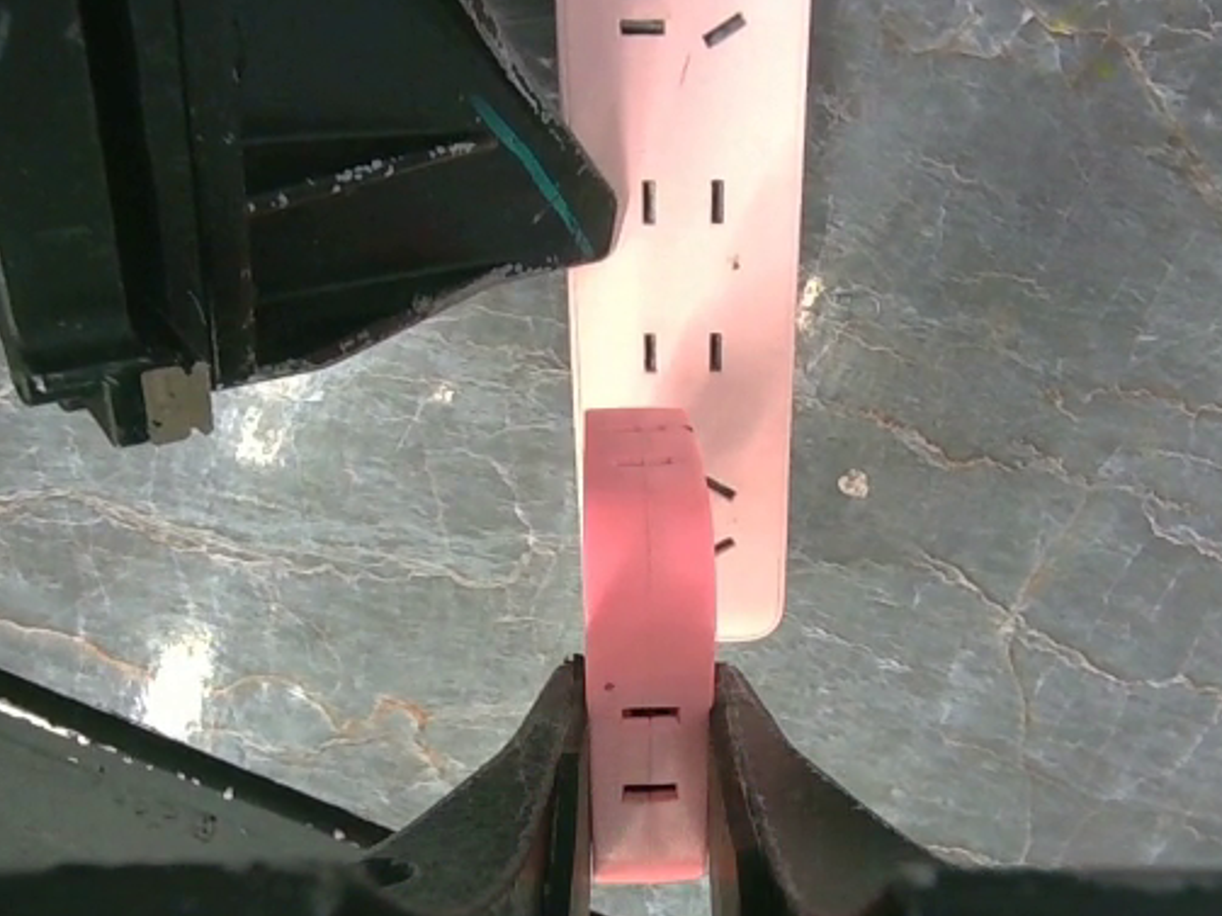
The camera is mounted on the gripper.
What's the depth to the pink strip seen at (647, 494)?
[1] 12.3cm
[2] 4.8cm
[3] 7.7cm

1

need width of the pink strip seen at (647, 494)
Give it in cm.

1.6cm

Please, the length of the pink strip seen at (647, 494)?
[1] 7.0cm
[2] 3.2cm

1

